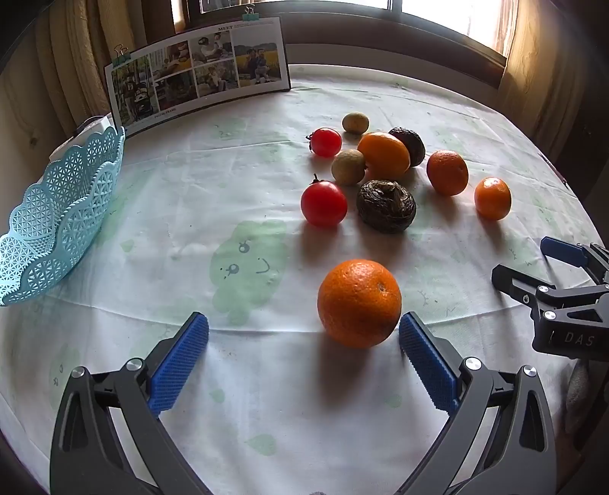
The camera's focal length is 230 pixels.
Operator: Depth to the spot at 212,363, please. Tell me briefly.
Robot: Seen from the camera, the spot at 212,363 lies at a depth of 101 mm.
Operator: If you measured straight from the spot at 214,109 to the spot at 426,229 with a ruler, what would you get? Tell me briefly.
Robot: A string stretched from the spot at 214,109 to the spot at 426,229 would measure 319 mm.
Operator: Depth reading at the spot at 476,225? Tell me briefly.
Robot: In camera coordinates, the spot at 476,225 has a depth of 152 mm.
